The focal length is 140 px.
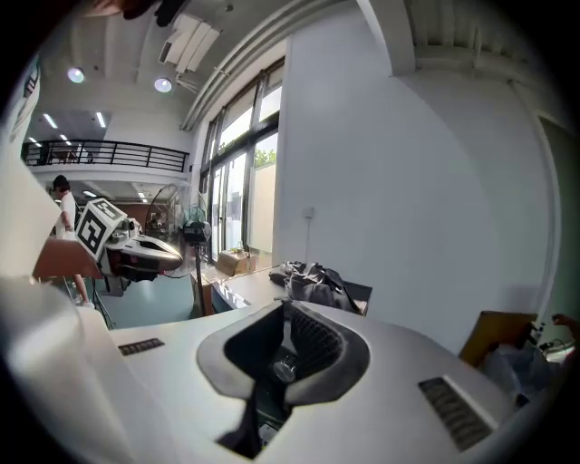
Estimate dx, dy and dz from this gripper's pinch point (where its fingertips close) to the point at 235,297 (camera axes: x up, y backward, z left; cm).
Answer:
(-19.1, -36.2, 19.4)

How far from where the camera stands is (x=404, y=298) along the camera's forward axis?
0.635 meters

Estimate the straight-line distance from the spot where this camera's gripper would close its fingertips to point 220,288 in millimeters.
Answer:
538

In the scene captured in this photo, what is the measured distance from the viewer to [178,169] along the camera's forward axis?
350.8 cm

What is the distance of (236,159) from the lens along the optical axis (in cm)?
224.7

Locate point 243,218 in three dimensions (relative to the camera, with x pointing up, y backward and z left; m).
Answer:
(0.220, -2.090, 0.713)

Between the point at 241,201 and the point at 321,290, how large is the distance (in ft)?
6.696

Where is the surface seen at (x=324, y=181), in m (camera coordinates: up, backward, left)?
(0.379, -0.962, -0.269)

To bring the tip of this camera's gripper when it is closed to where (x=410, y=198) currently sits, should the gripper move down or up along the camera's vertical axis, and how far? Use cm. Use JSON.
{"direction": "up", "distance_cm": 25.3}

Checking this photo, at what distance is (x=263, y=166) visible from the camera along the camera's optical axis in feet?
6.032

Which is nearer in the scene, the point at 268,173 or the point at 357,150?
the point at 357,150

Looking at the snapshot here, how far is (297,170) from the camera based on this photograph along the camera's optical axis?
3.615 feet

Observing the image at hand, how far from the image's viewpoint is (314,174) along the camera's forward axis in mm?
1011

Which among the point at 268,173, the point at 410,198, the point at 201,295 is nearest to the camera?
the point at 410,198

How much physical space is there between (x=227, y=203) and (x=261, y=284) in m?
2.223

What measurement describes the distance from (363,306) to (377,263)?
392 millimetres

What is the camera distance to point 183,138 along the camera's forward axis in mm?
3343

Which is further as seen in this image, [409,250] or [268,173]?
[268,173]

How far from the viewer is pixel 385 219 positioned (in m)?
0.720

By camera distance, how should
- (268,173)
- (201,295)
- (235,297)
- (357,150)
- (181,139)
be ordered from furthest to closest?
(181,139) > (268,173) > (201,295) > (357,150) > (235,297)

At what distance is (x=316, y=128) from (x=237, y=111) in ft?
8.547

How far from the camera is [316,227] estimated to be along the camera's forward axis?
3.344ft

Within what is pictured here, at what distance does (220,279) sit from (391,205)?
163.9 centimetres

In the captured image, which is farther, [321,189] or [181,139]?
[181,139]

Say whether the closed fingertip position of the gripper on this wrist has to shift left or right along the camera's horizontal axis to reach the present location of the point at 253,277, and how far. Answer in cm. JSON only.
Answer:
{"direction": "left", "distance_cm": 17.6}

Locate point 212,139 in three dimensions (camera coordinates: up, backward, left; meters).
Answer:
(2.604, -3.075, 2.110)

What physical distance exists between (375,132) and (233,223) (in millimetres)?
2290
